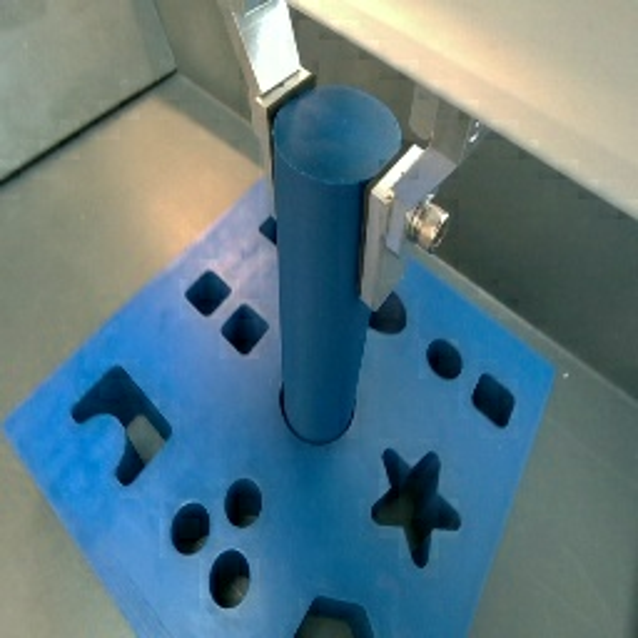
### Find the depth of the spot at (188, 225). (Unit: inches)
Around 14 inches.

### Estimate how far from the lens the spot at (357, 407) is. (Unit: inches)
Around 9 inches.

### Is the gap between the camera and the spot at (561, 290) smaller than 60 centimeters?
Yes.

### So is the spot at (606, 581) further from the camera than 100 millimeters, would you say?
Yes.

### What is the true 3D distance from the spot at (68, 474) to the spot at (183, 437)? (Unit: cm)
Around 6 centimeters.

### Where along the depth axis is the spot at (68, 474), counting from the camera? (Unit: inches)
Around 8 inches.

